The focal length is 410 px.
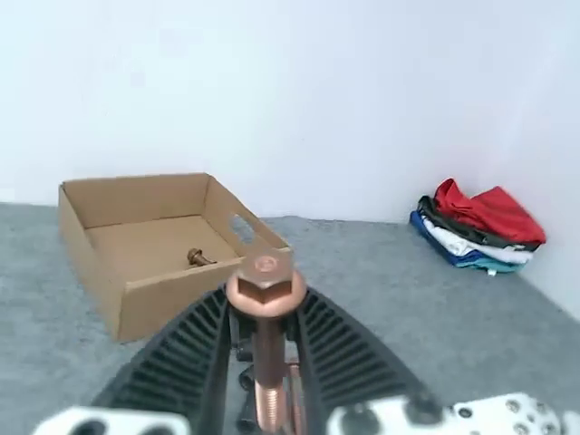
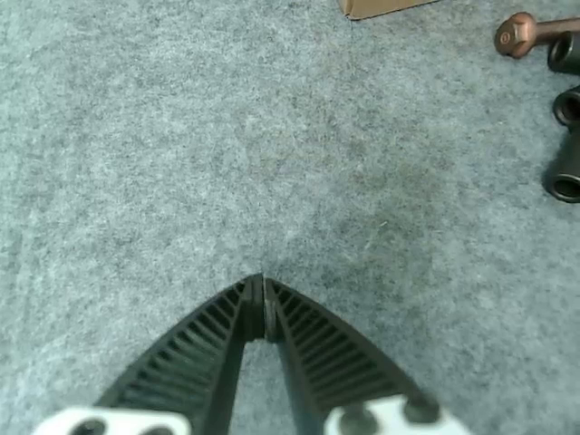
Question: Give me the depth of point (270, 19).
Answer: Point (270, 19) sits about 21.3 centimetres away.

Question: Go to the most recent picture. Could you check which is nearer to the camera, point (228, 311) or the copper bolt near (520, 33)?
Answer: Should be point (228, 311).

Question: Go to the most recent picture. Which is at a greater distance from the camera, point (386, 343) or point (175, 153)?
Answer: The more distant is point (175, 153).

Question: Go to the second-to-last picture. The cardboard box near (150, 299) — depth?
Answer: About 35.1 centimetres from the camera.

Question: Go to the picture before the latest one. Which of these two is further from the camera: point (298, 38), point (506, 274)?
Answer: Point (506, 274) sits farther back.

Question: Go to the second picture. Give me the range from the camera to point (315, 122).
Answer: That's 19.2 centimetres.

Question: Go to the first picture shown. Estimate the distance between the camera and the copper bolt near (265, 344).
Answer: Close to 12.0 centimetres.

